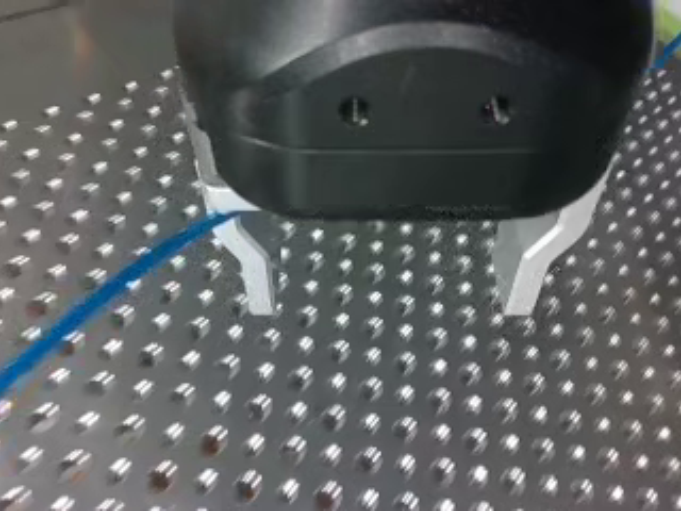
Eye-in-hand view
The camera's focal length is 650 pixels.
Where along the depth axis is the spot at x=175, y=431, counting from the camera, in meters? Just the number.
0.223
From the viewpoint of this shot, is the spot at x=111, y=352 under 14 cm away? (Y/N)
N
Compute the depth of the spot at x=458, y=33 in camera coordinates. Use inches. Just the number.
2.8
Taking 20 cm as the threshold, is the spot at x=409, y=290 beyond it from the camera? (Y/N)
Y
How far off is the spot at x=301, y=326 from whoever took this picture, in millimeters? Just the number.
261
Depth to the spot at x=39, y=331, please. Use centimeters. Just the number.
23.4
